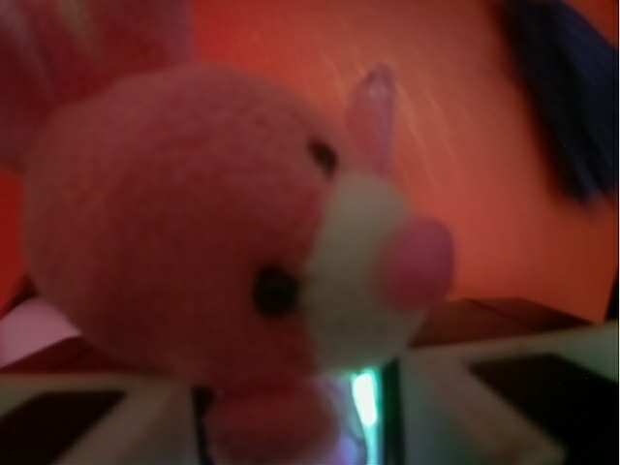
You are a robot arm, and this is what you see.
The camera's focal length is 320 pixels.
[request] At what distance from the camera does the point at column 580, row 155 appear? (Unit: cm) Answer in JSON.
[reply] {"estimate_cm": 10.1}
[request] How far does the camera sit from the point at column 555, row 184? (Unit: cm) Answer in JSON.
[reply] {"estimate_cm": 10.6}
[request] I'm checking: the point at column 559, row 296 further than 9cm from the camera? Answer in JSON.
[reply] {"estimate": true}
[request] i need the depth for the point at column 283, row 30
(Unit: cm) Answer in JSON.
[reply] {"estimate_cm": 9.4}
